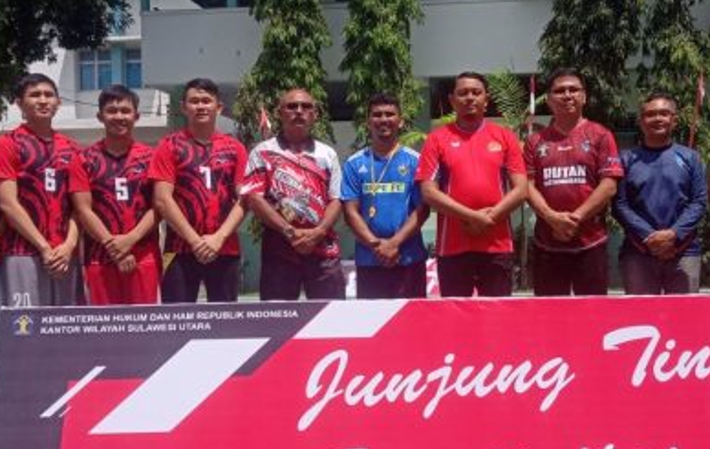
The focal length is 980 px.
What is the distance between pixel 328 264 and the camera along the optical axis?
5760mm

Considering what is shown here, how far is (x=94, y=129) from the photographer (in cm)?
3615

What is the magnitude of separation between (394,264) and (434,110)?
1364cm

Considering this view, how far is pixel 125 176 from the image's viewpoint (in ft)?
19.3

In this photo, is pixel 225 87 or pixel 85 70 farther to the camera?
pixel 85 70

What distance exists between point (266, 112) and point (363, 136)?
1.83m

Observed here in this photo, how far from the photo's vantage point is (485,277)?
18.3ft

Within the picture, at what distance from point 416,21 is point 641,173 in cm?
1272

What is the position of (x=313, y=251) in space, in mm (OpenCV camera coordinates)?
(-237, 159, 5721)

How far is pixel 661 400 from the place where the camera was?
410 cm

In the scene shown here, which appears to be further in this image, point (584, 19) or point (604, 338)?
point (584, 19)

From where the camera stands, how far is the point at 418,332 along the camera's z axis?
4.22 m

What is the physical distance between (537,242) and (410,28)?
13.2 m

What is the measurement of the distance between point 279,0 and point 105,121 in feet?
38.8

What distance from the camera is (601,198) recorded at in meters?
5.44

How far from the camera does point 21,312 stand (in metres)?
4.33

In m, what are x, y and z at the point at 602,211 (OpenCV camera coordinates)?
(1.42, -0.07, 5.53)

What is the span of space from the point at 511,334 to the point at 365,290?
174 centimetres

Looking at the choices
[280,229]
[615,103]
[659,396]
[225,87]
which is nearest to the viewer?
[659,396]

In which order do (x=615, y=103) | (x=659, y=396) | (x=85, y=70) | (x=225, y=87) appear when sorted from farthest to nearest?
(x=85, y=70)
(x=225, y=87)
(x=615, y=103)
(x=659, y=396)

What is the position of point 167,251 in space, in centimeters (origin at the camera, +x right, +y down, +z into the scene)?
(-110, 16, 584)

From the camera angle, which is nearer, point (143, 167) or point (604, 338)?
point (604, 338)

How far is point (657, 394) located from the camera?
410 centimetres
